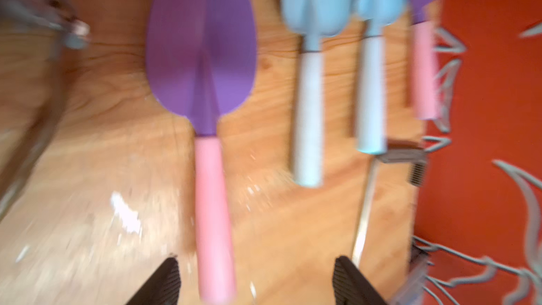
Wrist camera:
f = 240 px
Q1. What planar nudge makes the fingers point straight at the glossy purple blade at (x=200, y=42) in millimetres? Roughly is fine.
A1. Left 33 mm and up 71 mm

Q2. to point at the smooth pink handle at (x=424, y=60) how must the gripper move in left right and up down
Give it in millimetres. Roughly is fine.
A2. Right 195 mm and up 39 mm

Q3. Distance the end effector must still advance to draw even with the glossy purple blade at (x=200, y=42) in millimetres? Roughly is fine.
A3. Around 90 mm

